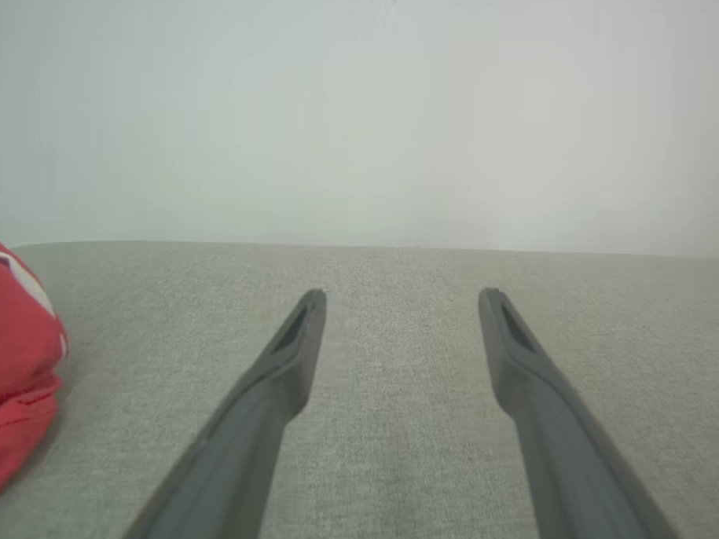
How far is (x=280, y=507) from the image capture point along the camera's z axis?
154mm

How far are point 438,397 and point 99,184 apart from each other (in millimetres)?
517

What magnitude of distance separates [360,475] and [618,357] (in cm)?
19.2

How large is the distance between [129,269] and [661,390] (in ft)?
1.321

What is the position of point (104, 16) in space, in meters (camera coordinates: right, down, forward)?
(-0.274, -0.273, 0.434)

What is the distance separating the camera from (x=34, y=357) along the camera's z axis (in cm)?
17.9

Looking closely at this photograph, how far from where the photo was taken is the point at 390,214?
1.786 feet

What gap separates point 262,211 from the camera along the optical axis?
0.536 m

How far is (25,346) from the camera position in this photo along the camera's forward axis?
0.177 meters

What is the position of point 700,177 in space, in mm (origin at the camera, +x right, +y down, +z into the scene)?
(532, -147, 531)

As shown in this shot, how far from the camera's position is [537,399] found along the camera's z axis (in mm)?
67

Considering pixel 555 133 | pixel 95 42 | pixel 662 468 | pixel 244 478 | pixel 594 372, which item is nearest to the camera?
pixel 244 478

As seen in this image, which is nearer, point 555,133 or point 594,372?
point 594,372

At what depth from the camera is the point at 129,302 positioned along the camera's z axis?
0.925 ft

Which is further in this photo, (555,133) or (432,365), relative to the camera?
(555,133)

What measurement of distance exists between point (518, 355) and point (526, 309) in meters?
0.230

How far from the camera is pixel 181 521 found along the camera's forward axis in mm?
55

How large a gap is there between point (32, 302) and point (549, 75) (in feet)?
1.814

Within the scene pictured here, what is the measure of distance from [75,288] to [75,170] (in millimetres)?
280

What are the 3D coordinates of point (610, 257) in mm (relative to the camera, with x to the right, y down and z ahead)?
(286, -15, 401)

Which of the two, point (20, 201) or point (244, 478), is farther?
point (20, 201)

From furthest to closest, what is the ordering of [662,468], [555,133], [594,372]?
[555,133], [594,372], [662,468]

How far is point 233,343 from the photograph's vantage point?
0.242m
